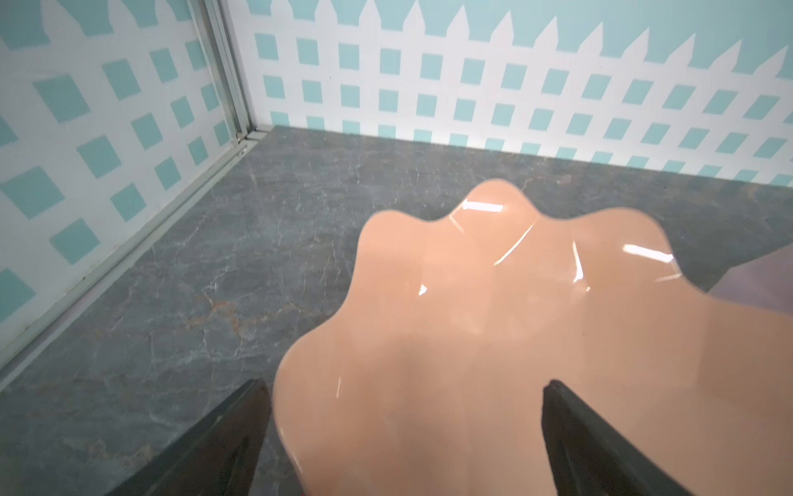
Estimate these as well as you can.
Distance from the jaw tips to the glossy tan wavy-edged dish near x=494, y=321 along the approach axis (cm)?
9.5
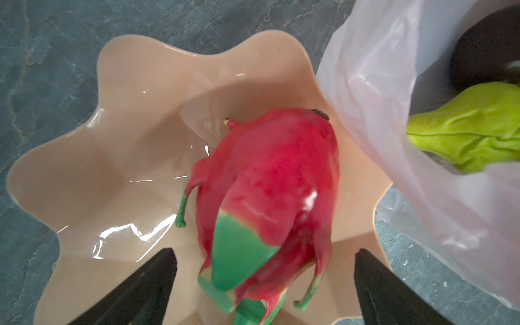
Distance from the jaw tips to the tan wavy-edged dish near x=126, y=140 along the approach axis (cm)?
6.7
